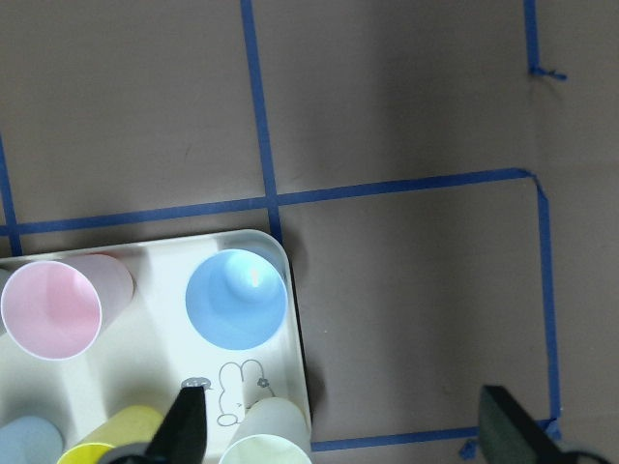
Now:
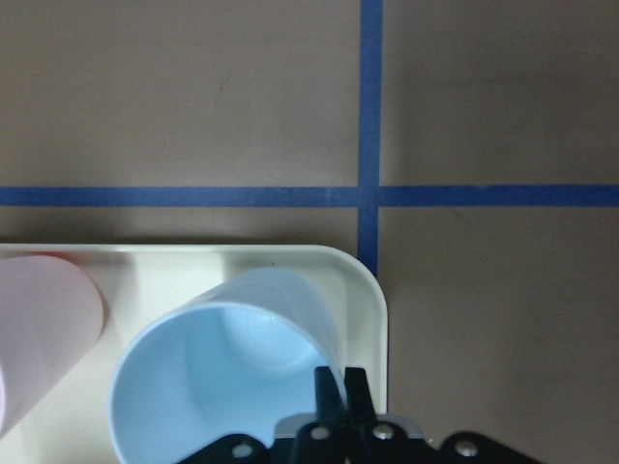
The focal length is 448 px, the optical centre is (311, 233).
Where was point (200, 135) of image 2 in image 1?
[177, 179]
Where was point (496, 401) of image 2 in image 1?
[356, 303]
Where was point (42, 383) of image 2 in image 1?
[113, 312]
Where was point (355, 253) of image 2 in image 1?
[269, 232]
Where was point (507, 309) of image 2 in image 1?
[353, 252]
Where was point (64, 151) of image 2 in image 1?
[101, 195]
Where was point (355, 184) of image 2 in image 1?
[264, 195]
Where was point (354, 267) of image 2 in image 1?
[269, 240]
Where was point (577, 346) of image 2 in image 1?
[392, 267]
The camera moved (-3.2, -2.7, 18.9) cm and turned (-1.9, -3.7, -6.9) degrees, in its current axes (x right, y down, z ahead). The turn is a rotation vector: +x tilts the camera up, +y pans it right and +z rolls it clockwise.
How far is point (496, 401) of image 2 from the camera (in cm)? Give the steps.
Match in image 1: (356, 303)
Lens distortion: small
With the camera's turn undone = (356, 303) rotated by (1.9, 3.7, 6.9) degrees = (377, 295)
Shift in x = 377 − 496 = -119 px
Pixels from centre = 377 − 311 = 66 px
Depth = (focal length × move right − pixels from centre × move ahead) ÷ shift = (448 × (-3.2) − 66 × 18.9) ÷ (-119) = (-1433.6 − 1247.4) ÷ (-119) = -2681 ÷ (-119) = 22.5 cm
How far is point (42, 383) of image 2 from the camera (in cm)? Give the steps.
Match in image 1: (113, 312)
Lens distortion: small
With the camera's turn undone = (113, 312) rotated by (1.9, 3.7, 6.9) degrees = (141, 273)
Shift in y = 273 − 383 = -110 px
Pixels from centre = 273 − 233 = 40 px
Depth = (focal length × move down − pixels from centre × move ahead) ÷ shift = (448 × (-2.7) − 40 × 18.9) ÷ (-110) = (-1209.6 − 756) ÷ (-110) = -1965.6 ÷ (-110) = 17.9 cm
